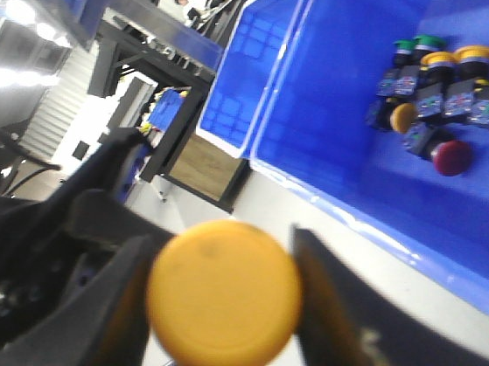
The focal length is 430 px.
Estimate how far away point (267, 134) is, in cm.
57.9
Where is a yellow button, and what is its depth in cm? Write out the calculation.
Location: (224, 289)
Opposite edges: (148, 293), (300, 293)
Size in pixels = 300 - 148 = 152 px
Real size ≈ 3.4 cm
Distance = focal length × real size / size in pixels = 430 × 3.4 / 152 = 9.6 cm
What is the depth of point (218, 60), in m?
1.053
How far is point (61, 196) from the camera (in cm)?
16.9
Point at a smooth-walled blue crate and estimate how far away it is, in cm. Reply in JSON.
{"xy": [234, 108], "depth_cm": 101.6}
